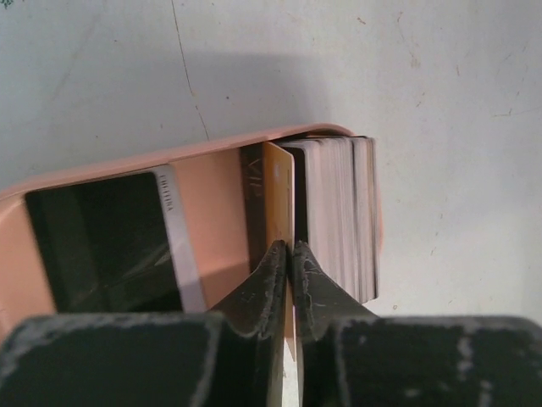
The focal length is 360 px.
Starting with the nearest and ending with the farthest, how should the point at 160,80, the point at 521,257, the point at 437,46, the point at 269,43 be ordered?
1. the point at 160,80
2. the point at 269,43
3. the point at 437,46
4. the point at 521,257

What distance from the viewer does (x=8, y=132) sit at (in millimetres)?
153

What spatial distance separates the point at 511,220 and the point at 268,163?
303 mm

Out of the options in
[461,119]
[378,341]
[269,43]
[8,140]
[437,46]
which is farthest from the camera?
[461,119]

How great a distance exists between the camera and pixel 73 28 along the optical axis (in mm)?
158

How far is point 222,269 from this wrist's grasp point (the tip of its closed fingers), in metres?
0.066

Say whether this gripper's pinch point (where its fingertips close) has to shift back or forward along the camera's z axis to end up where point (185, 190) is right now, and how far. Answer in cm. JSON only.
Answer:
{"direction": "forward", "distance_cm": 3.8}

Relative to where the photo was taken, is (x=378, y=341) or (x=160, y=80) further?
(x=160, y=80)

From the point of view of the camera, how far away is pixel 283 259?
0.398 feet

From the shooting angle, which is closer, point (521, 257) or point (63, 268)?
point (63, 268)

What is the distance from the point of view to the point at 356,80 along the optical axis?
23.1cm

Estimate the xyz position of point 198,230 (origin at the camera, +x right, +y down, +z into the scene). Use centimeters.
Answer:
(-3.8, 1.4, 19.3)

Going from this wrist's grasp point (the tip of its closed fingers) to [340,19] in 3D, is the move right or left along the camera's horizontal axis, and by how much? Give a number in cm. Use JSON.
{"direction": "right", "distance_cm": 3.4}

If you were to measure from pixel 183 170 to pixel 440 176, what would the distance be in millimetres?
208

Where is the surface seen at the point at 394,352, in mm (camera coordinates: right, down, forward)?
(11, 13, 31)

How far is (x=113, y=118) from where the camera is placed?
170mm

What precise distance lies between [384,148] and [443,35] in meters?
0.100

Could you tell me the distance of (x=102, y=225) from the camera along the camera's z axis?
6.69 inches

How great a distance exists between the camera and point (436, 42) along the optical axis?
10.28 inches

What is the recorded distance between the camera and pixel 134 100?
17.3 cm

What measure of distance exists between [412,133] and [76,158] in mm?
216

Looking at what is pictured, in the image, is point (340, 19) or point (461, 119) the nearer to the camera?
point (340, 19)

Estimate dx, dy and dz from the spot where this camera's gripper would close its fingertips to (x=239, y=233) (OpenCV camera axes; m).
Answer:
(-0.025, -0.002, 0.056)

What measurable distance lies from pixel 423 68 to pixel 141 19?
192 millimetres

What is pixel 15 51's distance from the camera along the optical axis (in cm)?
15.0

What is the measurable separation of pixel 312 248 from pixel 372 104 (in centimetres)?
12.9

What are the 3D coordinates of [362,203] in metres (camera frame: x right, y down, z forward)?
(0.044, 0.000, 0.173)
